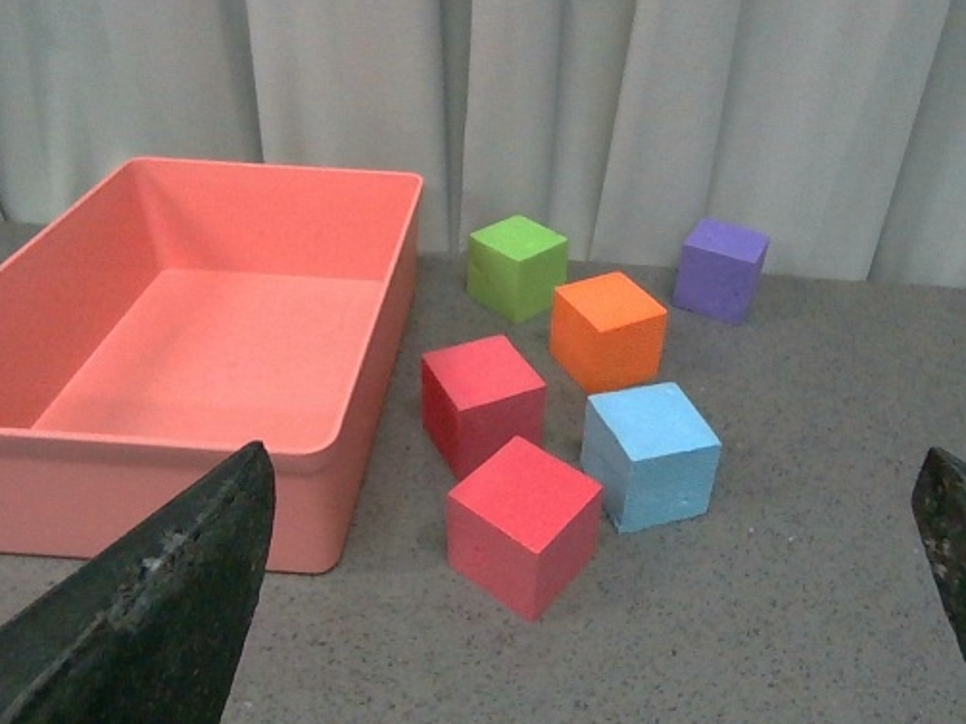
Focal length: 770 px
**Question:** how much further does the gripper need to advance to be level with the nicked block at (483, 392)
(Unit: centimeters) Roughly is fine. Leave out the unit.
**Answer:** 30

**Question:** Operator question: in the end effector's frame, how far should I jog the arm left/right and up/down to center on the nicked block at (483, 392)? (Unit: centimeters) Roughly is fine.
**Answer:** 3 to the left, 19 down

